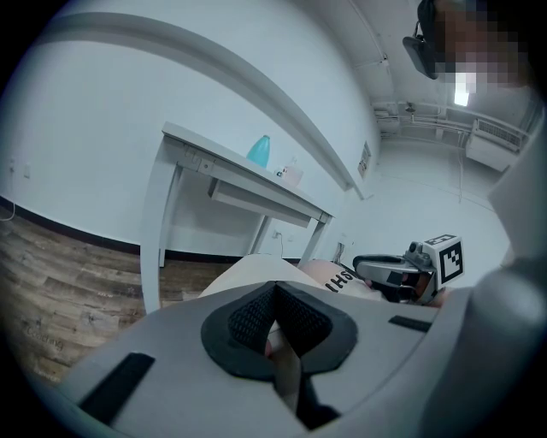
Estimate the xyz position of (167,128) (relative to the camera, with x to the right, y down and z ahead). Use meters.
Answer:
(-0.215, -0.183, 0.187)

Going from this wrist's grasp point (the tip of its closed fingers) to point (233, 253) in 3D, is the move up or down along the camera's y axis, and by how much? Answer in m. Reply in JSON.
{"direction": "down", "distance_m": 0.275}

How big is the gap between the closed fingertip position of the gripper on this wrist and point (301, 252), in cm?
178.7

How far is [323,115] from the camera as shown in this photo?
1.020 metres

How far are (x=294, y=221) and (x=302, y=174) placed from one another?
0.235 meters

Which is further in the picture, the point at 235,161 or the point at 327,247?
the point at 327,247

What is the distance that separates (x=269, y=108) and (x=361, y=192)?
211.0 cm

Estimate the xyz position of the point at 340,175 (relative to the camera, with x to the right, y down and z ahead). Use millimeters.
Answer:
(1019, -647, 1775)

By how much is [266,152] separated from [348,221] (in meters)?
2.418

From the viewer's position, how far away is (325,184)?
1.627m

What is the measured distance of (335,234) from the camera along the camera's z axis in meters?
2.185

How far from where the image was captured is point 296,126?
3.555 feet

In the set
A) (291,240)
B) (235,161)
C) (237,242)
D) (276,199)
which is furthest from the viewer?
(291,240)

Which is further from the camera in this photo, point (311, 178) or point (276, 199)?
point (311, 178)

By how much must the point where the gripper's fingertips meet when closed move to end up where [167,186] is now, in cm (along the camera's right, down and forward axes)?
(-25.1, -12.6, 13.5)

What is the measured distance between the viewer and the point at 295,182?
1.880 feet

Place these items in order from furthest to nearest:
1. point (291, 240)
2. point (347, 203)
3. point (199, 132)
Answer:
point (347, 203) > point (291, 240) > point (199, 132)

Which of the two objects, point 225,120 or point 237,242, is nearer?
point 225,120

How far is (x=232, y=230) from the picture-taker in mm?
1063

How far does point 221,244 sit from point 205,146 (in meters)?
0.937

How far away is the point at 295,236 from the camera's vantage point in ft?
5.189

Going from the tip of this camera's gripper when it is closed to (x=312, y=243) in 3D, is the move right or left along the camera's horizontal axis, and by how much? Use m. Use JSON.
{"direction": "right", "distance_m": 0.223}

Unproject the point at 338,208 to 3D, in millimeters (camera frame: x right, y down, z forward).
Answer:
(1084, -170, 2027)

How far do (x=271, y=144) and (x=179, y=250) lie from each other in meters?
1.146

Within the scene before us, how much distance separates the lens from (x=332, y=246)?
2292 millimetres

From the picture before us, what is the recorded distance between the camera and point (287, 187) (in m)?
0.426

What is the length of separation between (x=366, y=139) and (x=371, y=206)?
127.8 cm
